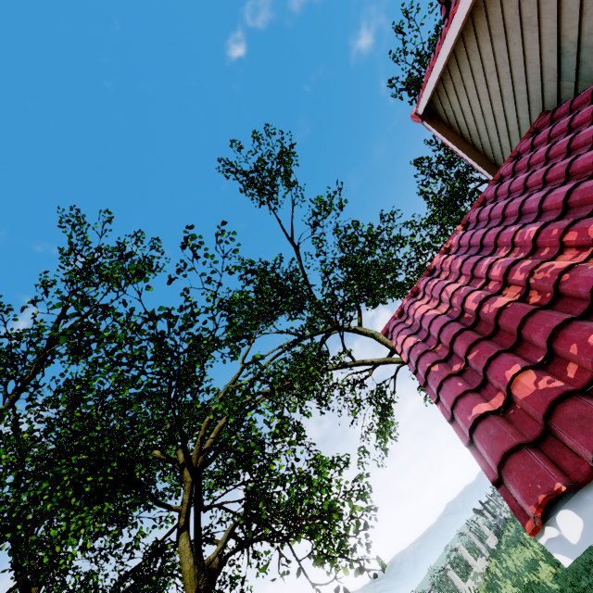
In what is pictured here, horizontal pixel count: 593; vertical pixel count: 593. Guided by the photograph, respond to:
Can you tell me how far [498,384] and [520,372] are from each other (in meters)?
0.26

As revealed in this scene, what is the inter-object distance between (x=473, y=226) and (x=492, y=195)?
653mm

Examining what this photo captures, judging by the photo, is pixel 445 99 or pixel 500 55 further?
pixel 445 99

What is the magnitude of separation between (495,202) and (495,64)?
8.13 ft

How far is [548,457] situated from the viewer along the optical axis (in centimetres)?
221

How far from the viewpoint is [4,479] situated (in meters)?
6.46

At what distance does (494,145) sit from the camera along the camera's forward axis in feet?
24.5

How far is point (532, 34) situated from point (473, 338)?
15.9ft

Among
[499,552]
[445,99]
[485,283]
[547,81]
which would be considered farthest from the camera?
[499,552]

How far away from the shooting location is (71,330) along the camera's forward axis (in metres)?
4.81

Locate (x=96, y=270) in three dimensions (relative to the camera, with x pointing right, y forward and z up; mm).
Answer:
(-7150, 10617, 946)

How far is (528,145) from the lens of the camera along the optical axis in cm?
545

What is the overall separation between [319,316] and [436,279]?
324 inches

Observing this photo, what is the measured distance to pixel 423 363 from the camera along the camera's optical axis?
431 cm

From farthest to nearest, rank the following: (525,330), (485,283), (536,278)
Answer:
1. (485,283)
2. (536,278)
3. (525,330)

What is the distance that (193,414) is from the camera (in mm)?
14070

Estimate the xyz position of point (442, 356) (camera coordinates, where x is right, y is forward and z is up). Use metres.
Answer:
(2.04, 4.15, -0.84)

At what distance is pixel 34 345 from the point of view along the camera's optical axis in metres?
10.1

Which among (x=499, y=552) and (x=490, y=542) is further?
(x=490, y=542)

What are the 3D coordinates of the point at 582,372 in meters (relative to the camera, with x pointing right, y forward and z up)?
(2.25, 2.34, -0.60)

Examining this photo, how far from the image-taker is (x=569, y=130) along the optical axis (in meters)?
4.58

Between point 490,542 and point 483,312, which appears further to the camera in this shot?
point 490,542

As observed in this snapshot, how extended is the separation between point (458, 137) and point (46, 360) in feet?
49.9
